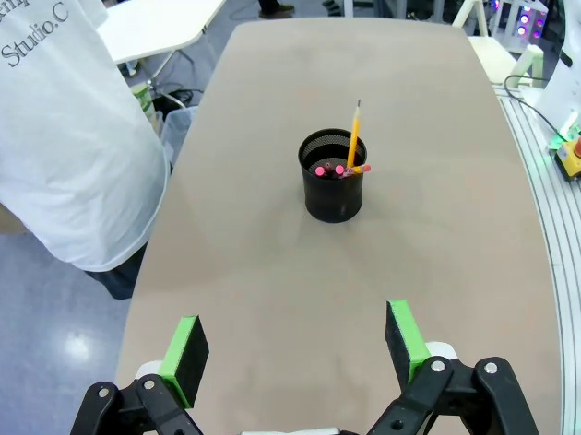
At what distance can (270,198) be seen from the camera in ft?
1.621

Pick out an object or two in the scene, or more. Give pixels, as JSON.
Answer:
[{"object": "yellow pencil", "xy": [353, 136]}]

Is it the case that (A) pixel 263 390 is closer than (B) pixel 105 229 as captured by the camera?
Yes

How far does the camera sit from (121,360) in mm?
391

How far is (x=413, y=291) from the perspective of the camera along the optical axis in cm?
39.6

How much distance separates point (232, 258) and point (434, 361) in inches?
14.89

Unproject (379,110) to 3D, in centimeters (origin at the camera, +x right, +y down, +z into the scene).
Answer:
(15.8, -19.2, 56.2)

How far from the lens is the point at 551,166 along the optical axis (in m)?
0.612

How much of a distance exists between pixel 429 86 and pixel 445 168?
20.8 centimetres

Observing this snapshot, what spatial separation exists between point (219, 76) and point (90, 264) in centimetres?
46.8

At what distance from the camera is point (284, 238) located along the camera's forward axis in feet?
1.504

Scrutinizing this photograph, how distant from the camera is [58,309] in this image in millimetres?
1494

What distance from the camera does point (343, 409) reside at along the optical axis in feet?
1.103

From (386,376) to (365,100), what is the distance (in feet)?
1.510

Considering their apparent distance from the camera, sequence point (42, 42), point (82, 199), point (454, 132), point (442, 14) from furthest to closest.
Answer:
point (442, 14), point (454, 132), point (82, 199), point (42, 42)

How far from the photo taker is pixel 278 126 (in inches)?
22.36

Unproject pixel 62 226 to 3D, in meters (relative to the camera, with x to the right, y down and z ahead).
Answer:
(-0.379, 0.013, 0.466)

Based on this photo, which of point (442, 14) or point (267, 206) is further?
point (442, 14)
